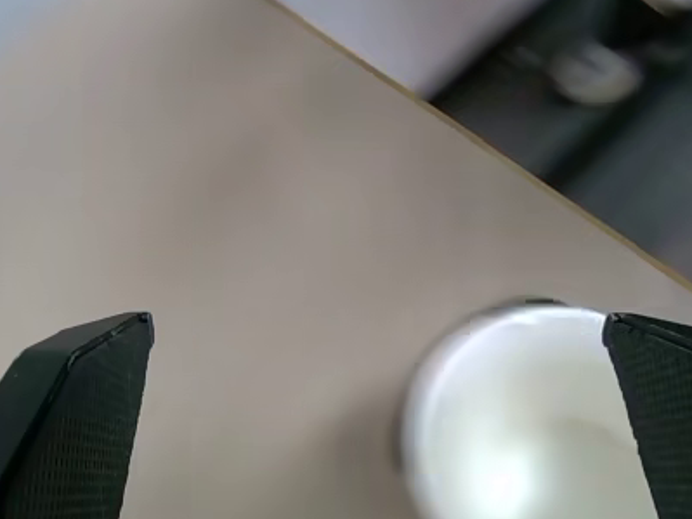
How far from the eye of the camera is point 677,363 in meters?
0.09

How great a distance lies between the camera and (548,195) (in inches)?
13.43

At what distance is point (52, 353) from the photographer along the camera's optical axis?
0.248ft

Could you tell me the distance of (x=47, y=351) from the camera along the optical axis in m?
0.08

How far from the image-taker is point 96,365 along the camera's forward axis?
77 mm

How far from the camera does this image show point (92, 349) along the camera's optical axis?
77 mm

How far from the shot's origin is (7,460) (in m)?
0.06

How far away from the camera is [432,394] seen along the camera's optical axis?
8.53 inches

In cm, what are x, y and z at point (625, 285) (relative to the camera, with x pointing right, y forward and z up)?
(12.5, 31.6, -1.2)

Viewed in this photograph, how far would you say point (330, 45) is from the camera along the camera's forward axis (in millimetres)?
433
